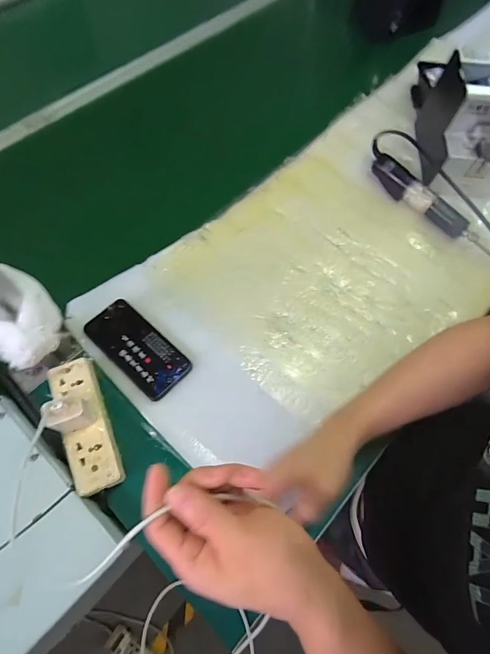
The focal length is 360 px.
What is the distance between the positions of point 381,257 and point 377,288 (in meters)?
0.063

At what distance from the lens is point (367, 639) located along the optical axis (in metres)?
0.259

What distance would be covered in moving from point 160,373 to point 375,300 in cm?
35.5

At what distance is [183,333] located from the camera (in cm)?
52.2

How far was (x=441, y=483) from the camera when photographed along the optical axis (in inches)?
17.66

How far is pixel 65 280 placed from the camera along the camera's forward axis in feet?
3.491

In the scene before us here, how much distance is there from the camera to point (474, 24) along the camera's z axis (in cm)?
94.8

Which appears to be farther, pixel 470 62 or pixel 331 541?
pixel 470 62

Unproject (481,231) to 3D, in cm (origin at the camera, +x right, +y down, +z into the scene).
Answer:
(39.7, -15.8, 63.0)

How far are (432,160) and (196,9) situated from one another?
117.2 centimetres

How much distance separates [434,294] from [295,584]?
519 mm

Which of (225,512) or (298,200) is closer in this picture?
(225,512)

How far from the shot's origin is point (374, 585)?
0.531 meters

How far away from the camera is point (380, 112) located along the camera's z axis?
2.539ft

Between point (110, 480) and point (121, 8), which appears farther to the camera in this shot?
point (121, 8)

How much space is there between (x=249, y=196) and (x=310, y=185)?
0.122 metres

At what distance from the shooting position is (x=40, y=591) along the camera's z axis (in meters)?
0.372

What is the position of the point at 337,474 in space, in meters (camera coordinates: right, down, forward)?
(0.096, 0.154, 0.370)

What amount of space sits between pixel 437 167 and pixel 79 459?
74.8cm

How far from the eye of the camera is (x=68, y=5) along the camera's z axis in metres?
1.113

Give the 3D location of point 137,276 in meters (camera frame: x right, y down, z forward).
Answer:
(-0.168, -0.077, 0.560)

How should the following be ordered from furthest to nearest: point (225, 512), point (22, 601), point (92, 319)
point (92, 319)
point (22, 601)
point (225, 512)

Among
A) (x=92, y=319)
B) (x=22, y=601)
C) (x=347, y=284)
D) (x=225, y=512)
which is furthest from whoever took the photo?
(x=347, y=284)
